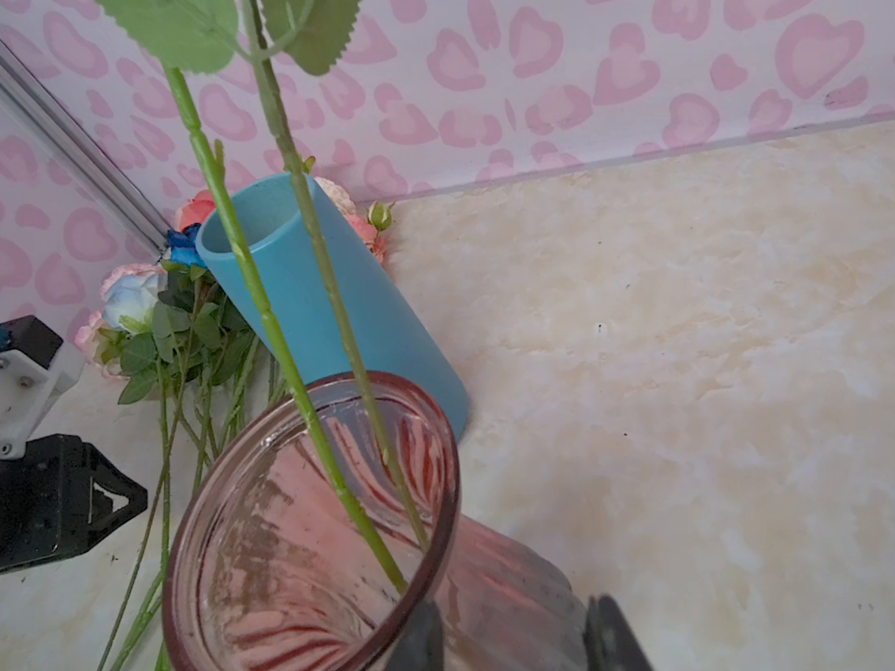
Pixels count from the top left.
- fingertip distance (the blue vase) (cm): 26.4
